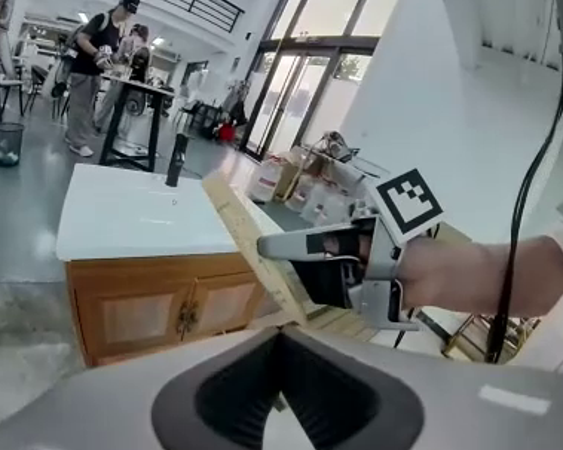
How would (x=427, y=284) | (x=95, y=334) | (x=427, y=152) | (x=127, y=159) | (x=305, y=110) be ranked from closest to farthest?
(x=427, y=284)
(x=95, y=334)
(x=127, y=159)
(x=427, y=152)
(x=305, y=110)

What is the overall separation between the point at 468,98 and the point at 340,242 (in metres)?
2.733

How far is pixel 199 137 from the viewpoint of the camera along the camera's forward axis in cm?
433.3

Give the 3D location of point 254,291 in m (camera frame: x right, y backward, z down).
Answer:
(-0.090, -0.735, 0.226)

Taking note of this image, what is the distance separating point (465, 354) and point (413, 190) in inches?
96.30

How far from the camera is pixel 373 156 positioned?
2.507 meters

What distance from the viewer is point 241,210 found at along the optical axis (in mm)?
252

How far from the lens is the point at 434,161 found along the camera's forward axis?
2.030 meters

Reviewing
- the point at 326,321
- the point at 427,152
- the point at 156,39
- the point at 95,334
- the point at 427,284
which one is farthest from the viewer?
the point at 156,39

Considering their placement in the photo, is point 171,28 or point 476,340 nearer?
point 476,340

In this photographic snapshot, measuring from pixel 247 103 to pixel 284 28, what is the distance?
6.125 ft

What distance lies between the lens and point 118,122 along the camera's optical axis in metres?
1.551

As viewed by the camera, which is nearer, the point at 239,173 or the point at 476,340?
the point at 476,340

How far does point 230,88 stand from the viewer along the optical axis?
14.419ft

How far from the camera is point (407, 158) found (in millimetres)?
2229

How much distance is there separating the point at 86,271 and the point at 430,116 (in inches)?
113.55

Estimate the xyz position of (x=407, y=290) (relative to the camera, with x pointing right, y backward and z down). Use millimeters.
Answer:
(125, -202, 66)

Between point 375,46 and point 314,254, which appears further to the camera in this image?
point 375,46

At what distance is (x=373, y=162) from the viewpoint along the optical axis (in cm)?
250.7

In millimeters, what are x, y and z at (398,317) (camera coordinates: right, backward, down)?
(114, -195, 90)

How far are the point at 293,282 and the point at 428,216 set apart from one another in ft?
0.520

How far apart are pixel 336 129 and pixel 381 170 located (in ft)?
4.413

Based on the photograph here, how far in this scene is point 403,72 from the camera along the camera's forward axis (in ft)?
7.102
